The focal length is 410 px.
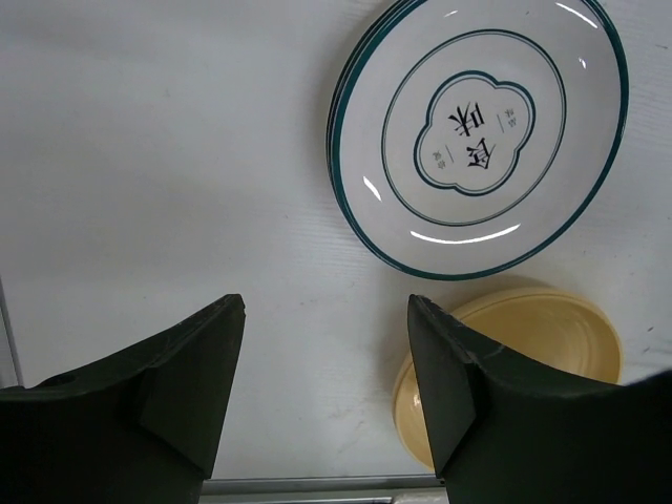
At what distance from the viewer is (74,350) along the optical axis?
0.969 ft

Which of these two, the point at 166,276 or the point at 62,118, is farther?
the point at 166,276

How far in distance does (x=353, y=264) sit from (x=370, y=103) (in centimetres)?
11.4

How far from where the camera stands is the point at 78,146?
0.229 m

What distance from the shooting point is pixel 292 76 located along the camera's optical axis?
0.228 metres

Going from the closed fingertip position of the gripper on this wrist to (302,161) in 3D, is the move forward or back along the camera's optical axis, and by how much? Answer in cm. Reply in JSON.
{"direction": "forward", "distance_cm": 10.3}

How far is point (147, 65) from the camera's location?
215mm

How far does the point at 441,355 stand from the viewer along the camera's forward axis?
10.2cm

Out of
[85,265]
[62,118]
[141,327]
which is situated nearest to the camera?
[62,118]

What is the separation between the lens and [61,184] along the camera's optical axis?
238 millimetres

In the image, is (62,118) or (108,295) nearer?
(62,118)

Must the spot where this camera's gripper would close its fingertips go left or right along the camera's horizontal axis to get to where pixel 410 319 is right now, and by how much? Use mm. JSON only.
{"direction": "right", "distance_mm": 31}

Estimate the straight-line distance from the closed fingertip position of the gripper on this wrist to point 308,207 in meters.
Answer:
0.129

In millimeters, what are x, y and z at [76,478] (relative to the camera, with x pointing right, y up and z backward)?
(-40, -33, -62)

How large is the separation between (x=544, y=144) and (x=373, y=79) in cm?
12.1

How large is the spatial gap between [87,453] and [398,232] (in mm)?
225

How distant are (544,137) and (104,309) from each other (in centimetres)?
31.3

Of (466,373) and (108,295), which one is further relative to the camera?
(108,295)

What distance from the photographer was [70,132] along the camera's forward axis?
225 millimetres

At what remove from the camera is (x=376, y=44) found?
0.669 ft

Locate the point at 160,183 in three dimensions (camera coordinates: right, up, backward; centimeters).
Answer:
(-10.8, 4.5, -24.6)

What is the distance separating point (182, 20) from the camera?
0.680ft

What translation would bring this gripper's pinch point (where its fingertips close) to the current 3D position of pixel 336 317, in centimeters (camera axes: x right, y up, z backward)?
(0.4, -3.0, -16.7)

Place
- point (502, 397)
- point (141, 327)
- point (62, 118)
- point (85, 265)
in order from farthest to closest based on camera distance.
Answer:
1. point (141, 327)
2. point (85, 265)
3. point (62, 118)
4. point (502, 397)

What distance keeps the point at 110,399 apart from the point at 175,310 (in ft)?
0.786

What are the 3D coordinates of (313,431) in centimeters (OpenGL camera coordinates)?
(-2.4, -15.9, -37.6)

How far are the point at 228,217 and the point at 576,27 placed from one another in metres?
0.233
